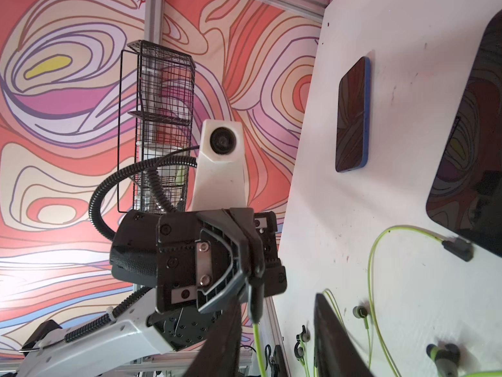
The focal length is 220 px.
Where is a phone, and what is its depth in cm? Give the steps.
Location: (354, 84)
Opposite edges: (351, 169), (355, 62)
Size in the image = √((355 - 351)² + (169 - 62)²) = 107 px
Physical size ≈ 15.3 cm
Depth = focal length × physical size / size in the image = 220 × 15.3 / 107 = 31.5 cm
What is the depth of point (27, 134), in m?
0.486
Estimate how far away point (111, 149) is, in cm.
52.9
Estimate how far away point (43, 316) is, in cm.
59.0
